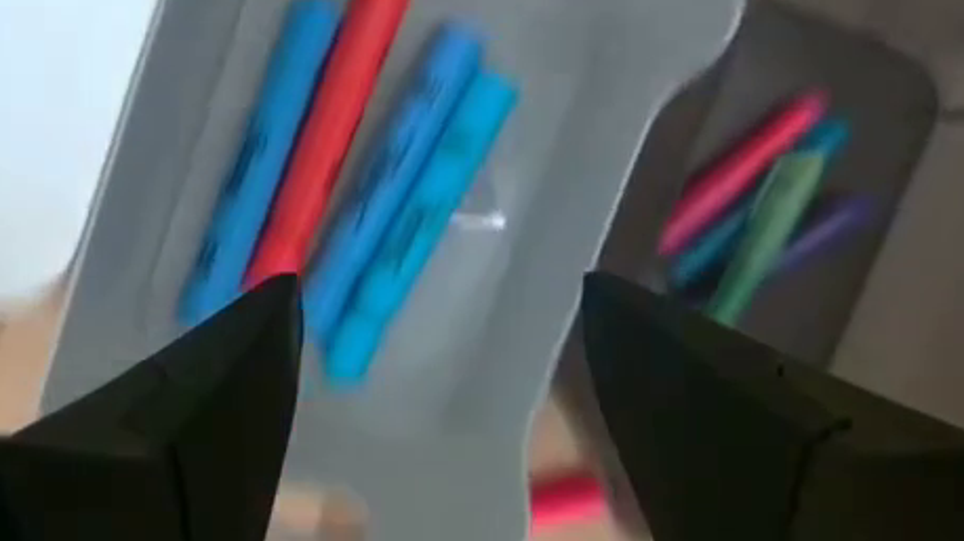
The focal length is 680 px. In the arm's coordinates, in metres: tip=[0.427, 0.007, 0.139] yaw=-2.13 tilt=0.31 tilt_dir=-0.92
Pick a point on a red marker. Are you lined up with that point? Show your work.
Red marker: pixel (748, 161)
Going straight down, the gripper lands at: (376, 226)
Error right in the picture ~ 0.140 m
Error up in the picture ~ 0.021 m
Picture right, in the arm's axes = (cos(yaw), sin(yaw)) = (cos(-2.13), sin(-2.13)) = (-0.531, -0.848)
Picture up, in the arm's axes = (-sin(yaw), cos(yaw)) = (0.848, -0.531)
Move = error right * picture right + error up * picture up = 0.140 * (-0.531, -0.848) + 0.021 * (0.848, -0.531) = (-0.057, -0.130) m
Target = tip + move = (0.427, 0.007) + (-0.057, -0.130) = (0.370, -0.123) m
Length of the move = sqrt((-0.057)**2 + (-0.130)**2) = 0.142 m
Lined up (within 0.02 m)? 0.142 >= 0.02, so no
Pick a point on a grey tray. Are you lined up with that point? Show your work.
Grey tray: pixel (603, 3)
Going straight down, the gripper lands at: (376, 226)
Error right in the picture ~ 0.080 m
Error up in the picture ~ 0.077 m
Picture right, in the arm's axes = (cos(yaw), sin(yaw)) = (cos(-2.13), sin(-2.13)) = (-0.531, -0.848)
Picture up, in the arm's axes = (-sin(yaw), cos(yaw)) = (0.848, -0.531)
Move = error right * picture right + error up * picture up = 0.080 * (-0.531, -0.848) + 0.077 * (0.848, -0.531) = (0.023, -0.109) m
Target = tip + move = (0.427, 0.007) + (0.023, -0.109) = (0.450, -0.102) m
Length of the move = sqrt(0.023**2 + (-0.109)**2) = 0.111 m
Lined up (within 0.02 m)? 0.111 >= 0.02, so no
